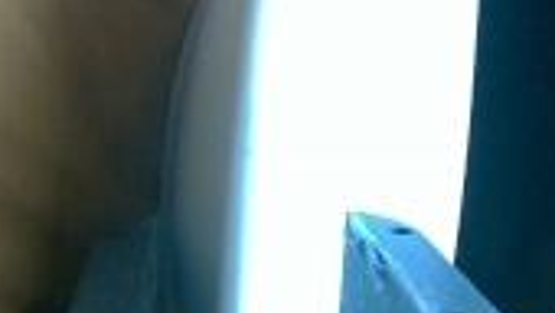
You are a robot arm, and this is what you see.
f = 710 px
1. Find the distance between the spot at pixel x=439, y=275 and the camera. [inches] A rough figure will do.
I'd say 3 in.
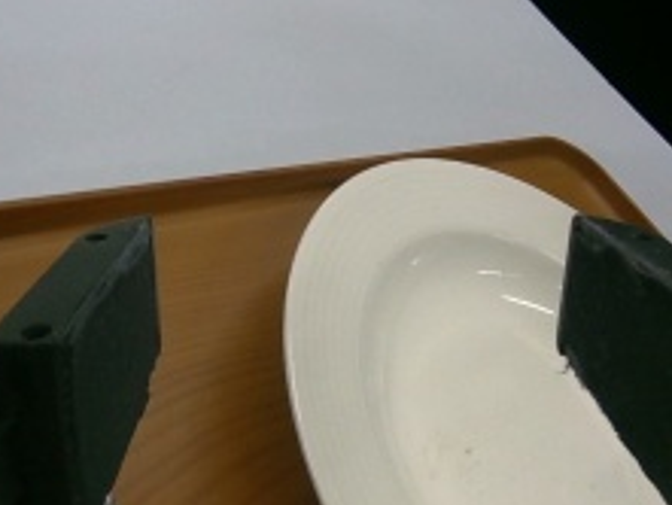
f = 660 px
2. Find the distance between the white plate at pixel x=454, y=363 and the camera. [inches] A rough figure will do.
I'd say 10 in.
